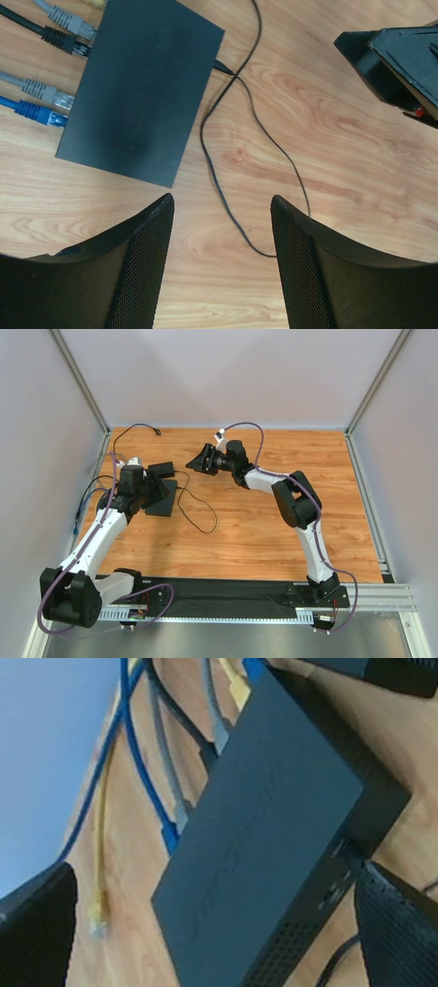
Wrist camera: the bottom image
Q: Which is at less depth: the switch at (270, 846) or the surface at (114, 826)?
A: The switch at (270, 846).
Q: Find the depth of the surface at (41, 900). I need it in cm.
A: 12.3 centimeters.
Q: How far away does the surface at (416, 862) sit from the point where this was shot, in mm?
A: 246 millimeters.
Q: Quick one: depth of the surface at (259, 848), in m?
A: 0.294 meters.
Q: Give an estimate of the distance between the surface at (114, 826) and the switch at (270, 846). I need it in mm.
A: 259 millimeters.
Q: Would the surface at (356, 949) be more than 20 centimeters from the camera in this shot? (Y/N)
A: Y.
